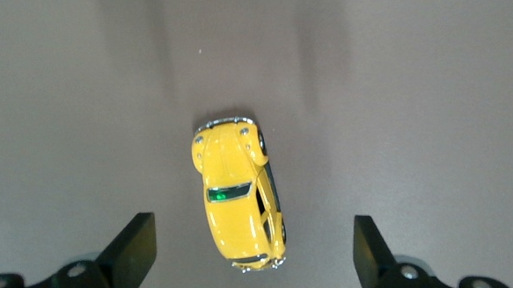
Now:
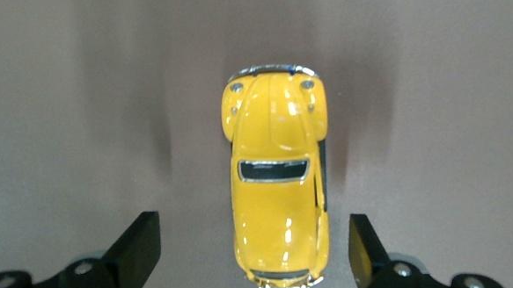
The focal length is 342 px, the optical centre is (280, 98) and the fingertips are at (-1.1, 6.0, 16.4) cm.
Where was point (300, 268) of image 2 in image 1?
[259, 253]
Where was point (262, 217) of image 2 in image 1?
[228, 224]
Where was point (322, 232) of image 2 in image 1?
[274, 227]
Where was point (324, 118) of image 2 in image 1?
[259, 151]
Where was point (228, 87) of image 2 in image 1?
[194, 140]
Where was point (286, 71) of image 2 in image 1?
[231, 122]
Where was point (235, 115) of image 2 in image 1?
[200, 158]
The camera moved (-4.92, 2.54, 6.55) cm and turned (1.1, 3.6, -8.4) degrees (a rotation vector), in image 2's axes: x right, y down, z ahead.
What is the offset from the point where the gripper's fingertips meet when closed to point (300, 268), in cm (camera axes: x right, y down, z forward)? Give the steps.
Same point in image 1: (259, 253)
Lens distortion: small
With the camera's turn undone = (259, 253) rotated by (-1.1, -3.6, 8.4) degrees = (214, 256)
Shift in x = 214 - 300 = -86 px
Pixels from centre = 214 - 280 = -66 px
Depth = (focal length * move right - pixels from centre * move ahead) / shift = (342 * (-4.92) - (-66) * 6.55) / (-86) = (-1682.64 - (-432.3)) / (-86) = -1250.34 / (-86) = 14.5 cm
Right of the camera = (x - centre x) * depth / focal length = (300 - 280) * 14.5 / 342 = 0.8 cm
Down from the camera = (y - centre y) * depth / focal length = (268 - 98) * 14.5 / 342 = 7.2 cm
Offset = (right, down, depth) - fingertips = (0.8, 7.2, 14.5) - (-1.1, 6.0, 16.4) = (1.9, 1.2, -1.9) cm
Between the fingers? maybe
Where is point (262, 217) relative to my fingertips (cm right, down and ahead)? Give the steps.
Same point in image 1: (228, 224)
Lens distortion: small
With the camera's turn undone = (228, 224) rotated by (-1.1, -3.6, 8.4) degrees = (187, 222)
Shift in x = 187 - 262 = -75 px
Pixels from centre = 187 - 280 = -93 px
Depth = (focal length * move right - pixels from centre * move ahead) / shift = (342 * (-4.92) - (-93) * 6.55) / (-75) = (-1682.64 - (-609.15)) / (-75) = -1073.49 / (-75) = 14.3 cm
Right of the camera = (x - centre x) * depth / focal length = (262 - 280) * 14.3 / 342 = -0.8 cm
Down from the camera = (y - centre y) * depth / focal length = (217 - 98) * 14.3 / 342 = 5.0 cm
Offset = (right, down, depth) - fingertips = (-0.8, 5.0, 14.3) - (-1.1, 6.0, 16.4) = (0.3, -1.0, -2.1) cm
Between the fingers? maybe
